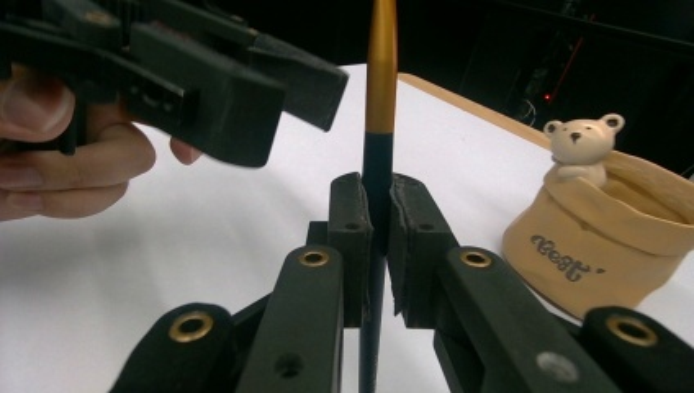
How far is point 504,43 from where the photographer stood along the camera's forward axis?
1292 millimetres

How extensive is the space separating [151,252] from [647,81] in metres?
1.679

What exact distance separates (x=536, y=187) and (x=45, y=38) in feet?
1.146

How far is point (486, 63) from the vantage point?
1328 mm

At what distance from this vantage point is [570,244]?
0.623ft

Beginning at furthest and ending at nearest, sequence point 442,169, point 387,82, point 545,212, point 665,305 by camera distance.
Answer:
point 442,169 → point 665,305 → point 545,212 → point 387,82

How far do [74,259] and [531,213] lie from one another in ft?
0.875

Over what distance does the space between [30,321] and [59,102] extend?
0.126 m

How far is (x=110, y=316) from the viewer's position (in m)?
0.175

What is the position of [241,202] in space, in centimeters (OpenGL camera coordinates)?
(-7.7, -0.4, -26.1)

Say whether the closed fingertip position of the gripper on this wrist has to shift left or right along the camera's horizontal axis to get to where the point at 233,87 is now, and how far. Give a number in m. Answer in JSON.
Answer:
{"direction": "left", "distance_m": 0.035}

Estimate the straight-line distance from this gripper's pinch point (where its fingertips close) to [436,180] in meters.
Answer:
0.217

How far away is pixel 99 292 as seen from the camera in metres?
0.186

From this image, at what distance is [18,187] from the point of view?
0.426 feet

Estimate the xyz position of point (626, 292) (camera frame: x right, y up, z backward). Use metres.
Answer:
(0.145, -0.050, -0.182)

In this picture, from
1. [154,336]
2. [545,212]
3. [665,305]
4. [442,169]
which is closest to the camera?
[154,336]

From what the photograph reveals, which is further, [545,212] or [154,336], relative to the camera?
[545,212]

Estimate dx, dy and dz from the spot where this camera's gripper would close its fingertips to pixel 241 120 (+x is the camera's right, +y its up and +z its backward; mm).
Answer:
(-34, 25, 27)

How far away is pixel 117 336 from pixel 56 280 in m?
0.054

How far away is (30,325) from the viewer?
16.7 cm

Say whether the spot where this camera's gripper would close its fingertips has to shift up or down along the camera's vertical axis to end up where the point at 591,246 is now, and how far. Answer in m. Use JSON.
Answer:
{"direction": "down", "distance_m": 0.019}

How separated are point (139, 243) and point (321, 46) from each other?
1264mm

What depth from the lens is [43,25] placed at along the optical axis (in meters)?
0.085

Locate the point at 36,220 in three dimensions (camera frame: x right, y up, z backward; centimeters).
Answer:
(-19.4, -1.5, -22.1)

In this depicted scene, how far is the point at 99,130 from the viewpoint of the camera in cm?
14.6

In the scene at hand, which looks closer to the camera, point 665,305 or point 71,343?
point 71,343

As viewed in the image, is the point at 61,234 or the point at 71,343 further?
the point at 61,234
